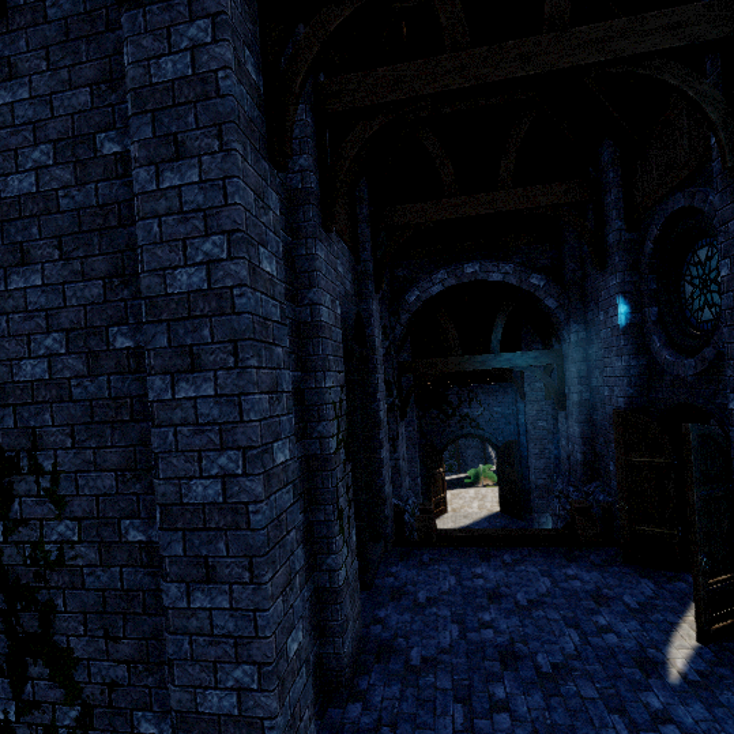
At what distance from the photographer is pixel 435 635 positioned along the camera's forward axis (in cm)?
567

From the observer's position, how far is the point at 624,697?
14.4 feet

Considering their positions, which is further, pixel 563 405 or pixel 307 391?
pixel 563 405

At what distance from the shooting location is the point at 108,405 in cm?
349

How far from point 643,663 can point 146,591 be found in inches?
212

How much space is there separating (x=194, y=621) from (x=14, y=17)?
5.07 meters

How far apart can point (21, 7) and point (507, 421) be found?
19746 millimetres

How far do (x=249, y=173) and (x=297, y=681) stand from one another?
3.89 m

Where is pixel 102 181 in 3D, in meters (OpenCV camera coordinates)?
(-2.12, -1.48, 3.54)

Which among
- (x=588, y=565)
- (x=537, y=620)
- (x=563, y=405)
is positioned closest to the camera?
(x=537, y=620)

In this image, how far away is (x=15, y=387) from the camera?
3646mm

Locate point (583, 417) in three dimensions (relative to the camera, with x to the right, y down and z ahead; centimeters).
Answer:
(528, 126, 1065)

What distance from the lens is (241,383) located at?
9.78ft

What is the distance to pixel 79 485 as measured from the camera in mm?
3515

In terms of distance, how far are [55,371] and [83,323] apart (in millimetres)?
478

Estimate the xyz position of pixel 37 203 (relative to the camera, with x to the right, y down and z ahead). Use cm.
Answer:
(-274, -135, 365)

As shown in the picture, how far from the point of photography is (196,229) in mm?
3067

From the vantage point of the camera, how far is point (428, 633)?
18.8 feet

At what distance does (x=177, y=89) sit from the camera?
3.12 metres

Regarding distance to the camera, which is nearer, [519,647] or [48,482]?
[48,482]

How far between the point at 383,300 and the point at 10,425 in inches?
353

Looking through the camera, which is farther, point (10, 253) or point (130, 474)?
point (10, 253)

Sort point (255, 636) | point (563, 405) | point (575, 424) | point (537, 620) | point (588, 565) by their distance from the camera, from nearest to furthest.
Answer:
point (255, 636)
point (537, 620)
point (588, 565)
point (575, 424)
point (563, 405)
